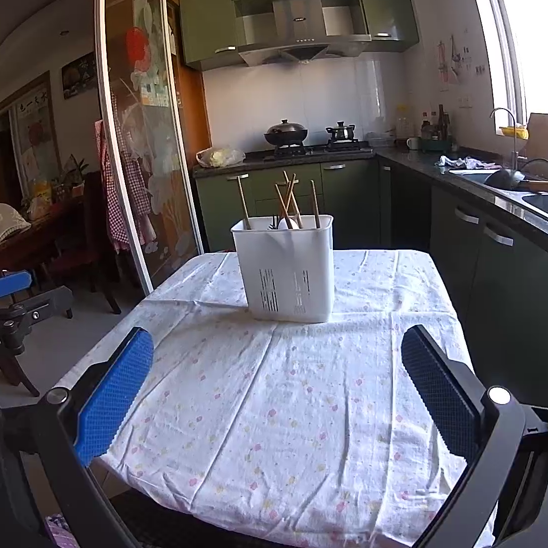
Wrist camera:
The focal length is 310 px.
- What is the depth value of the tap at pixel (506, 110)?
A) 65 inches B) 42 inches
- B) 42 inches
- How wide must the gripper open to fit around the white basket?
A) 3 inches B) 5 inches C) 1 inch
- B) 5 inches
